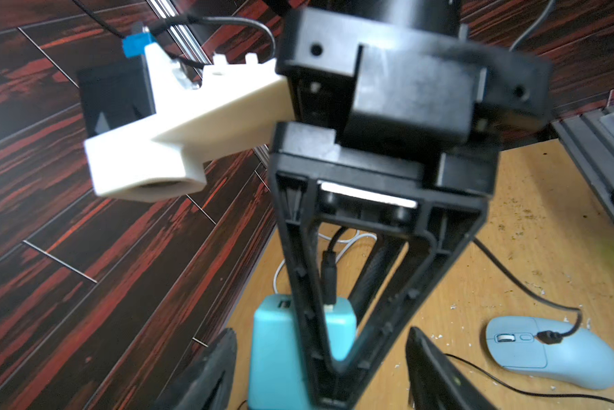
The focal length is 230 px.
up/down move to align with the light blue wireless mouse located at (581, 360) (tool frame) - 14.7cm down.
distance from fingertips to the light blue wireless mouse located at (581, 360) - 31.8cm.
